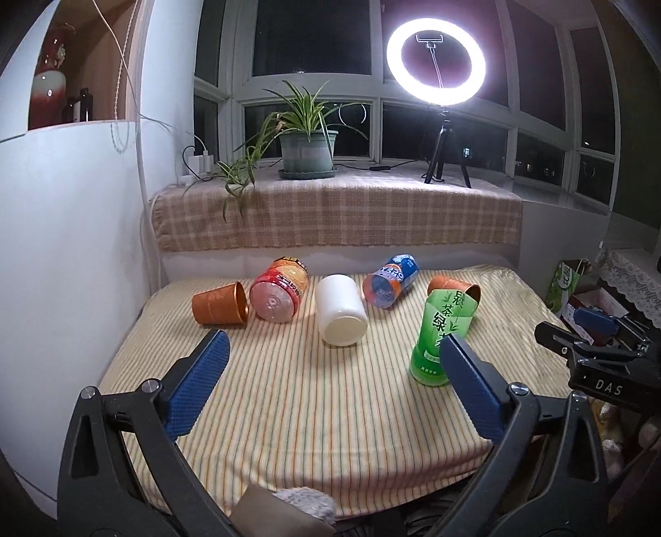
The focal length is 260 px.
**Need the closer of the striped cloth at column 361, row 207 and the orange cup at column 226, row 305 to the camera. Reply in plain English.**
In this photo, of the striped cloth at column 361, row 207 and the orange cup at column 226, row 305, the one closer to the camera is the orange cup.

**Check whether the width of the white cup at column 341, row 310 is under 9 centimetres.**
yes

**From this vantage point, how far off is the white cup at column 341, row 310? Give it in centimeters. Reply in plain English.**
The camera is separated from the white cup at column 341, row 310 by 32.7 centimetres.

